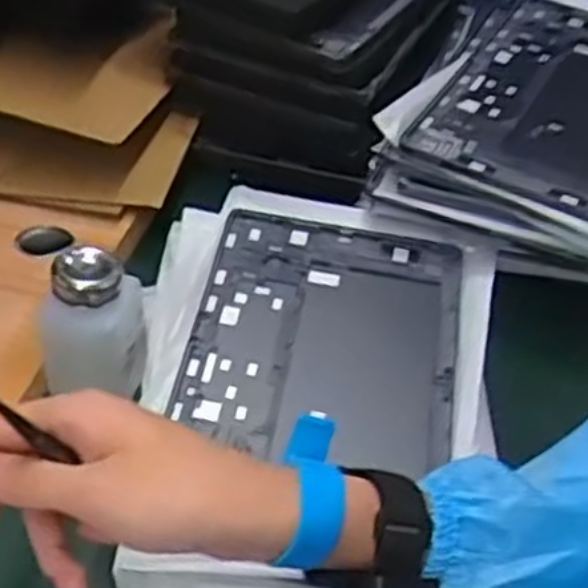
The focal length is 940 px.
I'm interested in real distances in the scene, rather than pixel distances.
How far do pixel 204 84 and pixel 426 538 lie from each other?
17.12 inches

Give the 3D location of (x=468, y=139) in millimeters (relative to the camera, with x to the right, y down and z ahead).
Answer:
(124, -109, 665)

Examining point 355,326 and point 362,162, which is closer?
point 355,326

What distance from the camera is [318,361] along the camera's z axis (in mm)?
589

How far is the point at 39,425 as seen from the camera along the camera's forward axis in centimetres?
38.1

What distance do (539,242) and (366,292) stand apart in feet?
0.393

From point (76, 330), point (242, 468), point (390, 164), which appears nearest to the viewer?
point (242, 468)

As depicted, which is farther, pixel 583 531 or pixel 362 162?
pixel 362 162

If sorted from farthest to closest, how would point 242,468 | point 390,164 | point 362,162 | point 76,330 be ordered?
point 362,162, point 390,164, point 76,330, point 242,468

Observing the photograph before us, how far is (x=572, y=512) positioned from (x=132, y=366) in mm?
310

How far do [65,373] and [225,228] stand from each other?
0.158 m

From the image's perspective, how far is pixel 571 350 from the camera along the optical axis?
702mm

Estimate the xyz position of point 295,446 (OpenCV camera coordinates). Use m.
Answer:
(0.001, 0.068, 0.416)

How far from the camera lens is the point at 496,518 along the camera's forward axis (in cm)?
39.9

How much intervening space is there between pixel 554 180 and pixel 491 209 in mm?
48

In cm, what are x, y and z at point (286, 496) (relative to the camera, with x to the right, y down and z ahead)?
(-0.3, 8.4, 38.6)

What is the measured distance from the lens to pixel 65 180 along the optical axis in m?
0.703

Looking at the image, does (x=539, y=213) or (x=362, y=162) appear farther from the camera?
(x=362, y=162)

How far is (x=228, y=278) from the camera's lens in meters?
0.635

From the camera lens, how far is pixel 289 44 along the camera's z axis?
667 mm

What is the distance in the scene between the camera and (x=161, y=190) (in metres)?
0.696

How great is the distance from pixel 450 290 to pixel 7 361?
0.975 ft

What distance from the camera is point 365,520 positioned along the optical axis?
389mm
